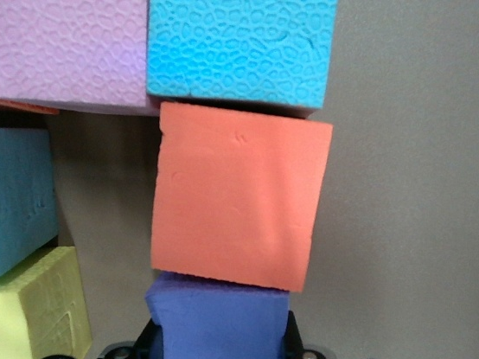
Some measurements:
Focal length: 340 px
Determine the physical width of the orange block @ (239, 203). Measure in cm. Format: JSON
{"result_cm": 6}
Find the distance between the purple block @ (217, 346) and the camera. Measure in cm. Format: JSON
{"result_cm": 14}
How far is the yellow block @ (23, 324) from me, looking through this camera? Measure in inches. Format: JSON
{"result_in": 5}
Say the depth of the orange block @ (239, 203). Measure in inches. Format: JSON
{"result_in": 5}
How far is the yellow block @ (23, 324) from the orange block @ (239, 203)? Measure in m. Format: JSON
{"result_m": 0.10}
